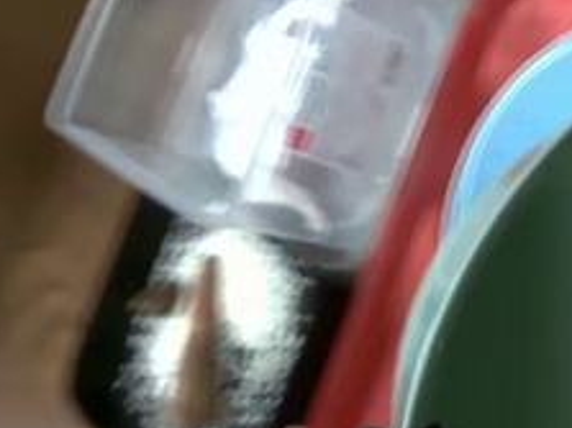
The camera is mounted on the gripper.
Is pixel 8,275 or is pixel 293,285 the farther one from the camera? pixel 8,275
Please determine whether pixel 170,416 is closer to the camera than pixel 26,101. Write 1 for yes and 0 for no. 1
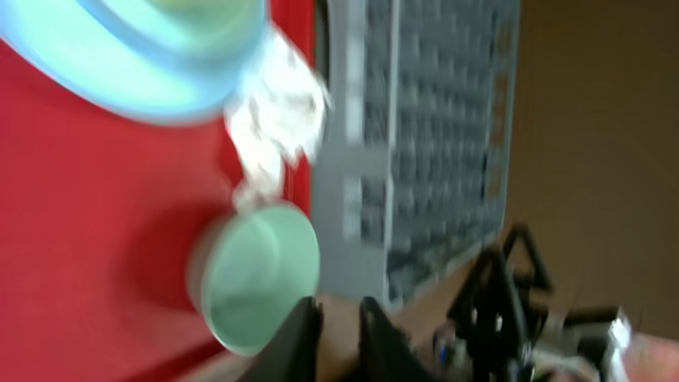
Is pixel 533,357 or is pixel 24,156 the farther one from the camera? pixel 533,357
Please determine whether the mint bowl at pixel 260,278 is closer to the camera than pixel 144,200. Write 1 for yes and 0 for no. 0
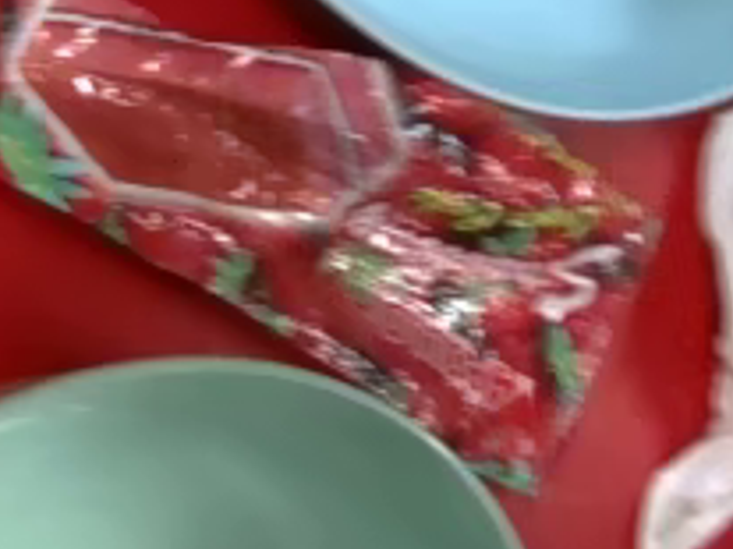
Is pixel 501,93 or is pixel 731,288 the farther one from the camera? pixel 731,288
